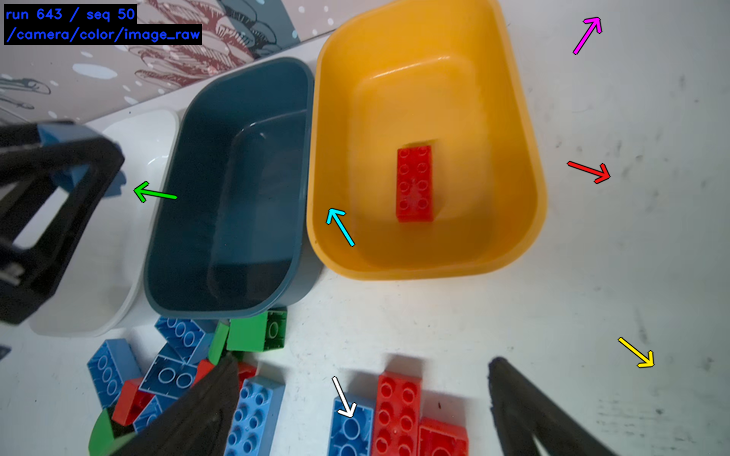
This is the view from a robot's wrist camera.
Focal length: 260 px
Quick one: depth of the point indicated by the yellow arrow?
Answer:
Around 16.6cm.
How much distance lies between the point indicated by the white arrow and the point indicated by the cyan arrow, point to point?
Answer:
Around 15.3cm.
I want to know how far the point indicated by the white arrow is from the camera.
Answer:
Around 19.4cm.
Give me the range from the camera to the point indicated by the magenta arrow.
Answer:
Around 24.7cm.
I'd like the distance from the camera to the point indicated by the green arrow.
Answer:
Around 37.2cm.
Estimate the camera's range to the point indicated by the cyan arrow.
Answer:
Around 23.0cm.
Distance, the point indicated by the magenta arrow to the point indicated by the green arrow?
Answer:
Around 58.9cm.
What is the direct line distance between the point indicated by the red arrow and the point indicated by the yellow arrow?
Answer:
Around 12.8cm.
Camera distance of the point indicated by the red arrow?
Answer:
Around 20.5cm.
